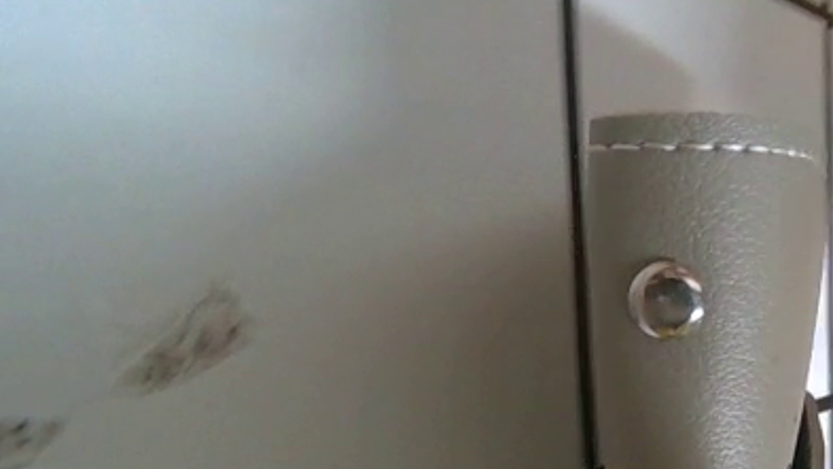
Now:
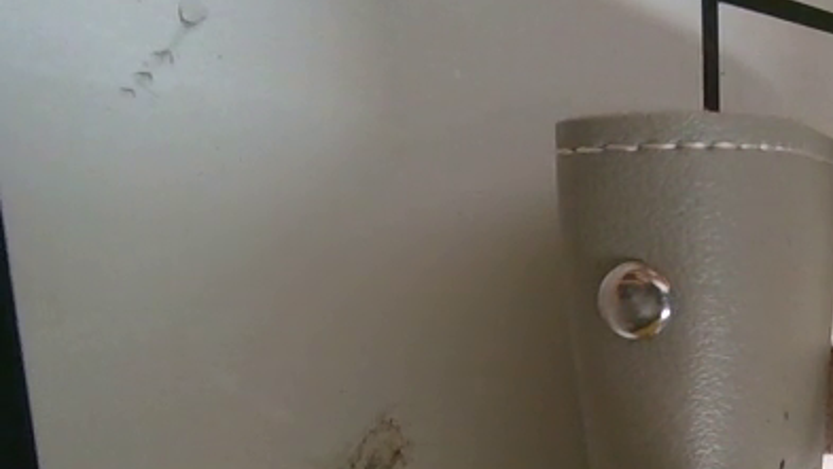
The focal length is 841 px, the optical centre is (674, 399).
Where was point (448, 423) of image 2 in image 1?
[292, 302]
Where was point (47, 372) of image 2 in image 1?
out of view
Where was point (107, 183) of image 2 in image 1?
out of view
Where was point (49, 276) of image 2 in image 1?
out of view
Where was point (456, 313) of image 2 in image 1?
[298, 179]
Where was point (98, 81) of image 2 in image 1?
out of view
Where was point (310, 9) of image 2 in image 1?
out of view
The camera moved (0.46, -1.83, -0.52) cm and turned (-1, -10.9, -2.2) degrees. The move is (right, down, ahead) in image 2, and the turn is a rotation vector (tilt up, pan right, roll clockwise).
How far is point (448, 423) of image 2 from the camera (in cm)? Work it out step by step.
In image 1: (292, 302)
Lens distortion: small
With the camera's turn undone = (292, 302) rotated by (1, 10.9, 2.2) degrees = (475, 283)
Disparity in y = 283 - 423 = -140 px
Pixels from centre = 283 - 399 = -116 px
Depth = (focal length × move down - pixels from centre × move ahead) / disparity = (841 × (-1.83) - (-116) × (-0.52)) / (-140) = (-1539.03 - 60.32) / (-140) = -1599.35 / (-140) = 11.4 cm
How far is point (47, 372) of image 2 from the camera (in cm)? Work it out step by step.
In image 1: out of view, so can't triangulate
Depth by eye ≈ 8.2 cm
